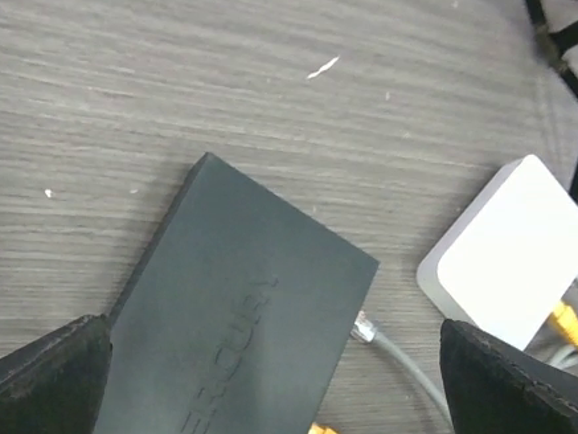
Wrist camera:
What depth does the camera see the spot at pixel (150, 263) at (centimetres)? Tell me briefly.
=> 23.4 centimeters, roughly.
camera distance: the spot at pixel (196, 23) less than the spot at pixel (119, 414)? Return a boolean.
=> false
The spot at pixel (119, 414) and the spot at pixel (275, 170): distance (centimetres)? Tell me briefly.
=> Roughly 14.0 centimeters in a straight line.
